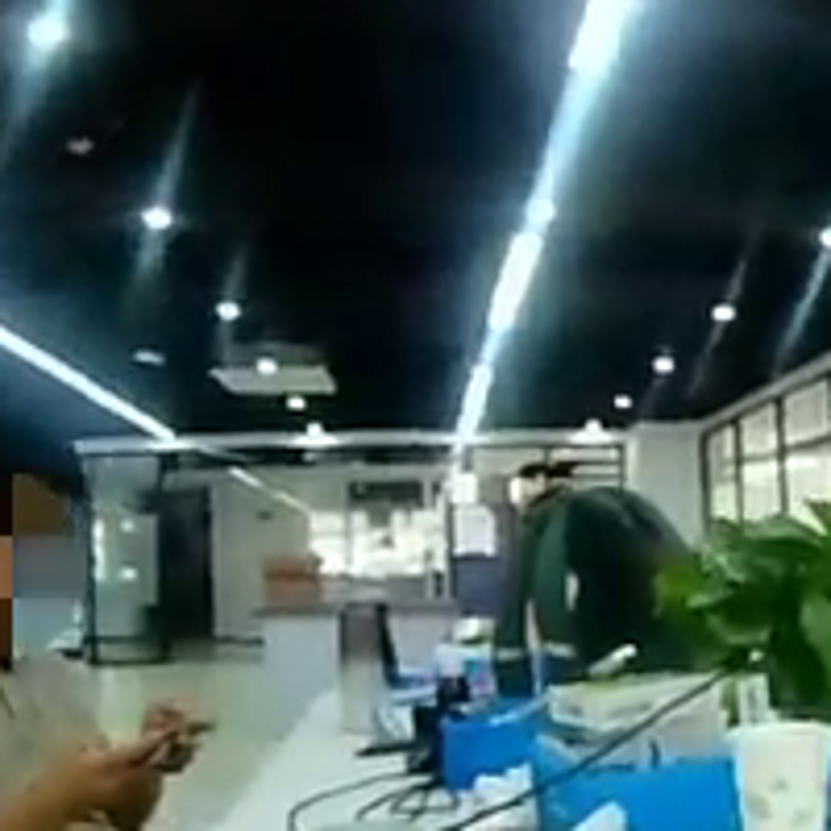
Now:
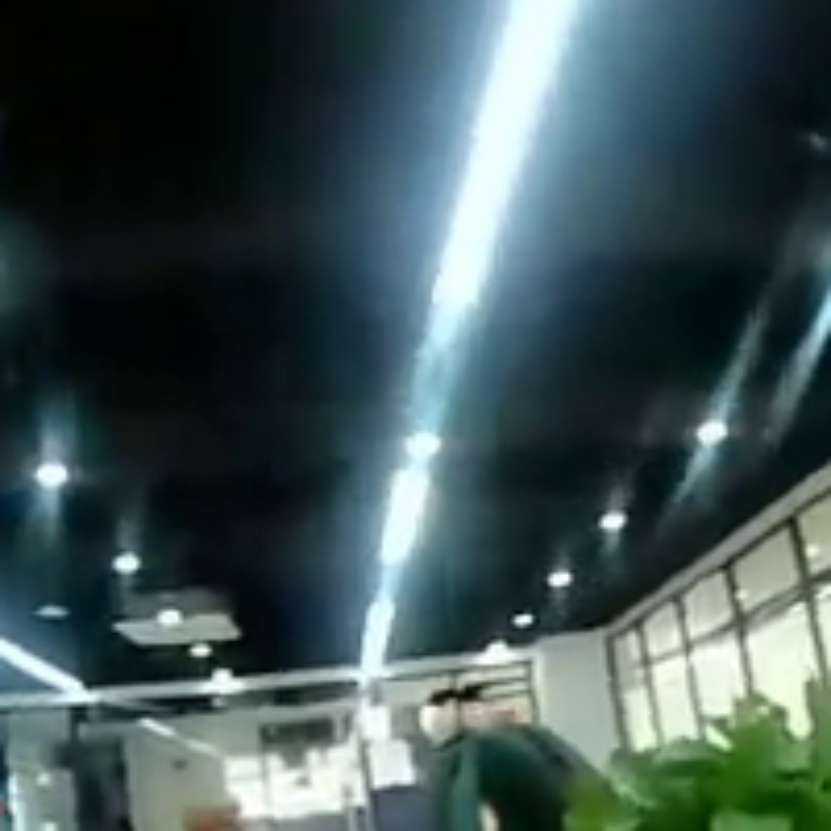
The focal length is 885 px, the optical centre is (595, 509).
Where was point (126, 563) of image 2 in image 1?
[228, 310]
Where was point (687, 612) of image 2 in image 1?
[786, 417]
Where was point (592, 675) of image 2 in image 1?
[683, 466]
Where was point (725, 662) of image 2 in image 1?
[818, 473]
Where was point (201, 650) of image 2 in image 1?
[296, 402]
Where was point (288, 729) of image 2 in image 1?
[376, 488]
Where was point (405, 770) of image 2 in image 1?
[487, 539]
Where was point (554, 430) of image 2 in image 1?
[672, 217]
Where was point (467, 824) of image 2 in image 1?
[549, 582]
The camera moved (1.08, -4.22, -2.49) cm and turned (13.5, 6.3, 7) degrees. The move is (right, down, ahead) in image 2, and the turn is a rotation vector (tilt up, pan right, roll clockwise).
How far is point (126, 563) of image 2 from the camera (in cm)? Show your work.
In image 1: (228, 310)
Lens distortion: too large to triangulate
Depth ≈ 451.8 cm
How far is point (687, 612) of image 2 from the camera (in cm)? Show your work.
In image 1: (786, 417)
Lens distortion: small
With the camera's turn undone = (786, 417) rotated by (-13.5, -6.3, -7) degrees = (686, 610)
Disparity in y = 610 − 612 = -2 px, too small to triangulate
Depth ≈ 576.5 cm
